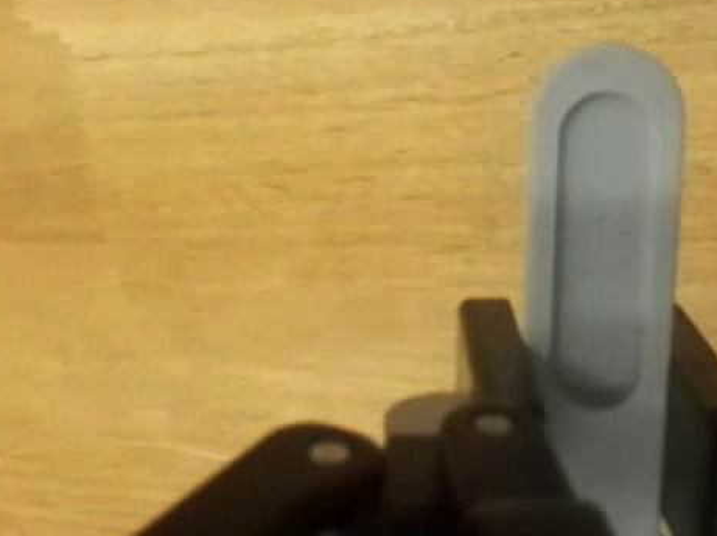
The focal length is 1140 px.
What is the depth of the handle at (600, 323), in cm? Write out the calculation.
True size ≈ 1.9 cm
Opposite edges: (524, 320), (673, 327)
Size in pixels = sqrt((673 - 524)^2 + (327 - 320)^2) = 149 px
Distance from the camera = focal length * true size / size in pixels = 1140 * 1.9 / 149 = 14.5 cm
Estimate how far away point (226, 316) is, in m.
0.405
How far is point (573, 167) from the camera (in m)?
0.144
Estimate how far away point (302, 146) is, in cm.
37.5
